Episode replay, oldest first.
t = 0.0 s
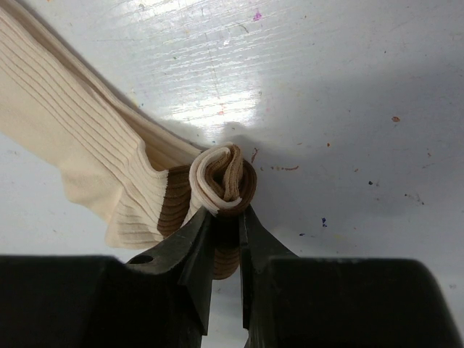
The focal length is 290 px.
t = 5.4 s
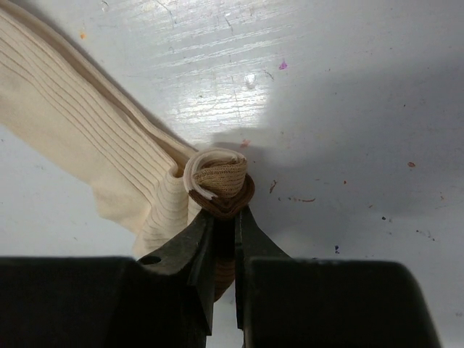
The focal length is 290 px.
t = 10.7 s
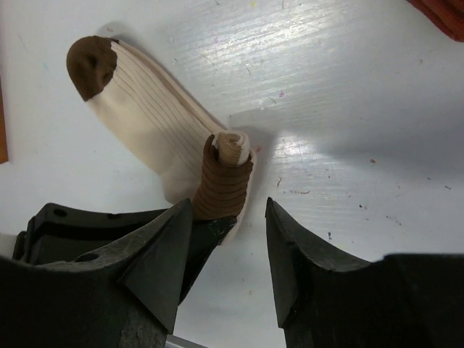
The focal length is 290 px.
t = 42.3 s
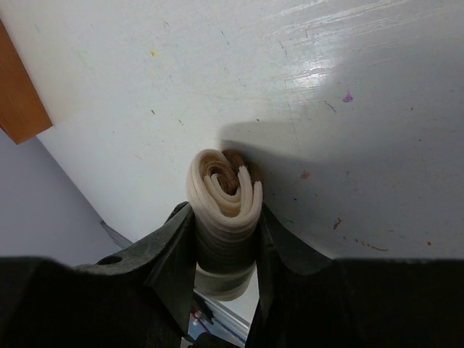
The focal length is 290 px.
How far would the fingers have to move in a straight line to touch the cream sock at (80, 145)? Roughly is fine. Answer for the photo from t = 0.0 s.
4in in a straight line.
